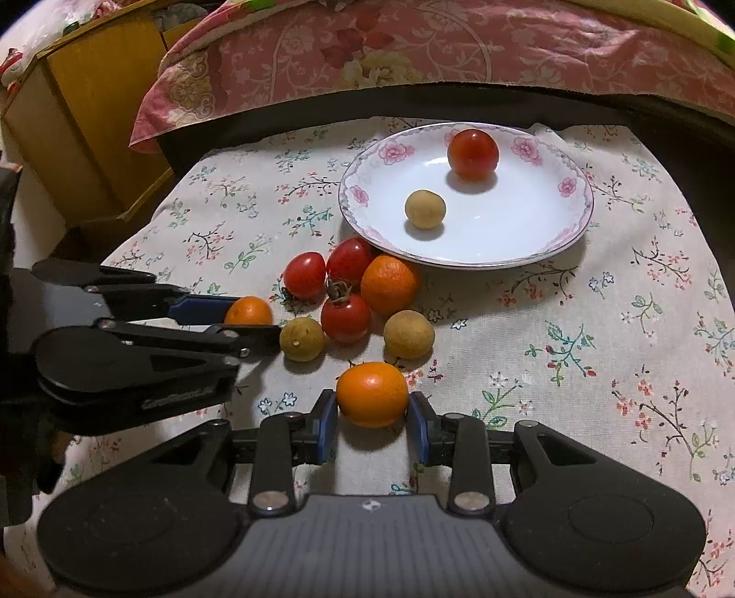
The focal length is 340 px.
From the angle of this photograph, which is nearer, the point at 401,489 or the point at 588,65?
the point at 401,489

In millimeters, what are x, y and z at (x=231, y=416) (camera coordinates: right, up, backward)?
(-81, -57, -184)

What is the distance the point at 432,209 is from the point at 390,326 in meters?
0.089

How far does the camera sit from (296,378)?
19.3cm

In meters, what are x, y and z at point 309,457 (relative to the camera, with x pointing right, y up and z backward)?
(-0.018, -0.041, -0.096)

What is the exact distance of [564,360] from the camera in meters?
0.165

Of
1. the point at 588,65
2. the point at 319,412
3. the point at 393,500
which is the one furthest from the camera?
the point at 588,65

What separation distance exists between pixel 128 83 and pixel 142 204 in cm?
33.7

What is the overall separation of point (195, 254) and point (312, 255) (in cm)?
13.9

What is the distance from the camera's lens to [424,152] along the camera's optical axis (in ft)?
0.898

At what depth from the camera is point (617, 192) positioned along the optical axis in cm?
22.5

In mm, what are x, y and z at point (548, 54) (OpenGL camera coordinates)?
(174, 259, -225)

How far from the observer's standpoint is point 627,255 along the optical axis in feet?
0.625

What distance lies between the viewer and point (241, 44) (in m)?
0.298

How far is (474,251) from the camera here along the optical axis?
213mm

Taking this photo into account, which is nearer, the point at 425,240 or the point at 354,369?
the point at 354,369

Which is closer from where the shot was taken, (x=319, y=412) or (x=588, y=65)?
(x=319, y=412)

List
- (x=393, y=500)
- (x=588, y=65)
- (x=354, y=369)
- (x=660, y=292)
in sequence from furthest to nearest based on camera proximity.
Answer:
(x=588, y=65), (x=660, y=292), (x=354, y=369), (x=393, y=500)

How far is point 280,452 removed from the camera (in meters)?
0.075

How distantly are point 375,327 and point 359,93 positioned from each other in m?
0.281

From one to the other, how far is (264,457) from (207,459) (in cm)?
1.3

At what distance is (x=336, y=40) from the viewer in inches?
10.84

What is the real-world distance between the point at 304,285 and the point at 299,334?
1.54 inches
